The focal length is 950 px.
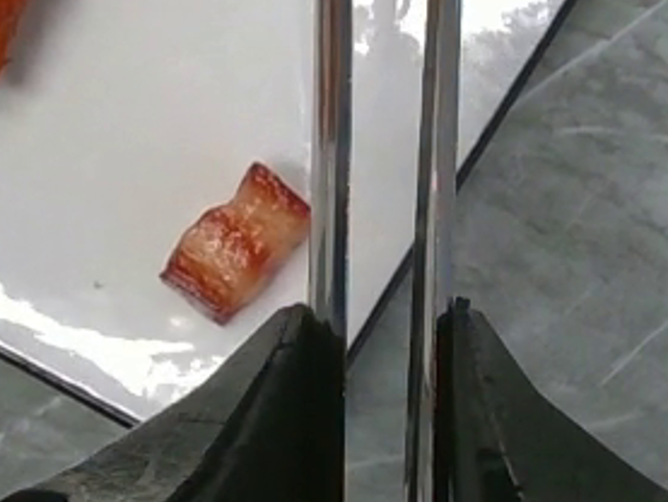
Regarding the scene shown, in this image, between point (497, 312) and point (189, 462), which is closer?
point (189, 462)

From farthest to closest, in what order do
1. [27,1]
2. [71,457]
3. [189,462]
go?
[71,457]
[27,1]
[189,462]

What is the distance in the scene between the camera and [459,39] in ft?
0.722

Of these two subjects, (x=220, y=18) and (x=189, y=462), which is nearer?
(x=189, y=462)

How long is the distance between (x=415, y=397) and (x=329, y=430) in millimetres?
107

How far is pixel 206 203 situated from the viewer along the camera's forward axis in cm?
22.9

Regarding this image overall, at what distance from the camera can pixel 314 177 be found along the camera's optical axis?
0.226 metres

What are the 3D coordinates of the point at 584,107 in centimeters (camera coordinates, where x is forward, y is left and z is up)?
(24.9, -6.7, 3.8)

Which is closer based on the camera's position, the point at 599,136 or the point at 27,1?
the point at 27,1

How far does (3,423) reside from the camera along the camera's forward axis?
0.797ft

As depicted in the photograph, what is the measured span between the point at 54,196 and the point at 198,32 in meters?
0.051

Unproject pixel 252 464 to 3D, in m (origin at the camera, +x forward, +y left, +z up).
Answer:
(0.098, 0.008, -0.022)

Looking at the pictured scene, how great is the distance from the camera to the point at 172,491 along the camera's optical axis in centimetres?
8.1

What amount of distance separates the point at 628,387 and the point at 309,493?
0.150m

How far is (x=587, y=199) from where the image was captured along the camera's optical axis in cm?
25.3

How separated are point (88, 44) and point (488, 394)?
0.152 metres

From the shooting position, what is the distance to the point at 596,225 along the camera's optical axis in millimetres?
254

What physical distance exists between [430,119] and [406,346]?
6.4 centimetres

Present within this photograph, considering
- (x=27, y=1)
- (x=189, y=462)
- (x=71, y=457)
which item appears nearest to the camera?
(x=189, y=462)

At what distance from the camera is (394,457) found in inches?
10.10

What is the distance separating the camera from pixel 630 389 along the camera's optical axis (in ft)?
0.859

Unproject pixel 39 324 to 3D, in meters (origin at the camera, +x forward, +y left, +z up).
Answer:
(0.226, 0.068, -0.017)
